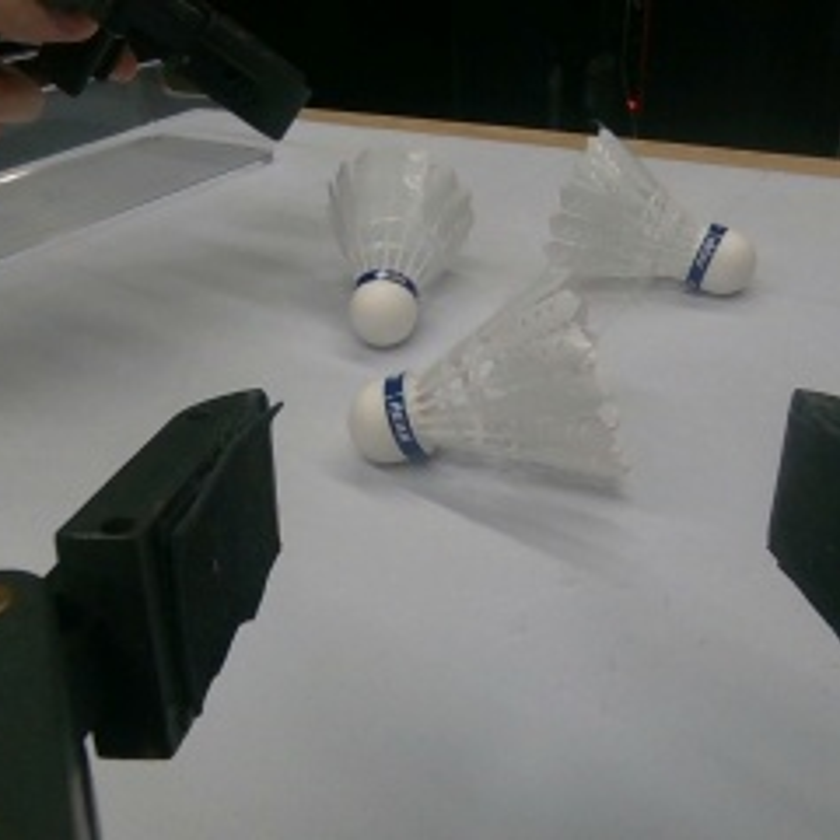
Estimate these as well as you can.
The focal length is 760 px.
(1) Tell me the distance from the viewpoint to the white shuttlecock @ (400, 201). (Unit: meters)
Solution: 0.306 m.
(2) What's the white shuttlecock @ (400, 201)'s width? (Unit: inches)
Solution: 1.9 in.
